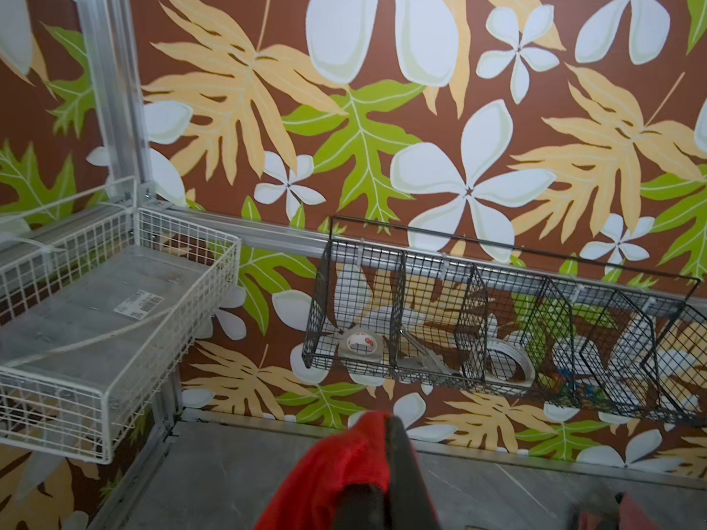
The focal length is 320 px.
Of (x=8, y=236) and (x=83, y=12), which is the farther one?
(x=83, y=12)

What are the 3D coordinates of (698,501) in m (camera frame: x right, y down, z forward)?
(0.708, 0.453, 0.610)

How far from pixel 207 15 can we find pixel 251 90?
8.5 cm

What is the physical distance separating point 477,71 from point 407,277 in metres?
0.285

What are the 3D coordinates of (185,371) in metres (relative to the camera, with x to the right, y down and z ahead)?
(-0.325, 0.194, 0.667)

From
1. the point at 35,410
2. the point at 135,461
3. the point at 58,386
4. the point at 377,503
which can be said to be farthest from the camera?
the point at 135,461

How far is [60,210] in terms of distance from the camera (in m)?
0.397

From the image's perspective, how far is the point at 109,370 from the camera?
307 millimetres

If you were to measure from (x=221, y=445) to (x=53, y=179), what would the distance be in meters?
0.479

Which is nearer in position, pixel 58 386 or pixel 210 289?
pixel 58 386

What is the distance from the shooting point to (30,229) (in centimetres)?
36.3

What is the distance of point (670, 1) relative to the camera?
0.322 m

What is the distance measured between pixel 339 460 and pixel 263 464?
0.623 metres

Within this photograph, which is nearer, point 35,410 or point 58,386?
point 58,386

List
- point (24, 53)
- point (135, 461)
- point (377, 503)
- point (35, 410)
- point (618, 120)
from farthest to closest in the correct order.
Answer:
point (135, 461) > point (618, 120) > point (24, 53) > point (35, 410) > point (377, 503)

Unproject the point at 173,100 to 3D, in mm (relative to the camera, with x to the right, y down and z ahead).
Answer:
(-237, -205, 443)

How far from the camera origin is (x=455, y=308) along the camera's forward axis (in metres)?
0.540

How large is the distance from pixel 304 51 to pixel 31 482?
594 mm

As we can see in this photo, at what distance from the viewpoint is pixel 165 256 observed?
46.6cm

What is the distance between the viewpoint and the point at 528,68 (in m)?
0.369

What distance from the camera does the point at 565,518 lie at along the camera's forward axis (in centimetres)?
56.2

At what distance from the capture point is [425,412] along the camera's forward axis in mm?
661

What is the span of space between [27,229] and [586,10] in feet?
2.122
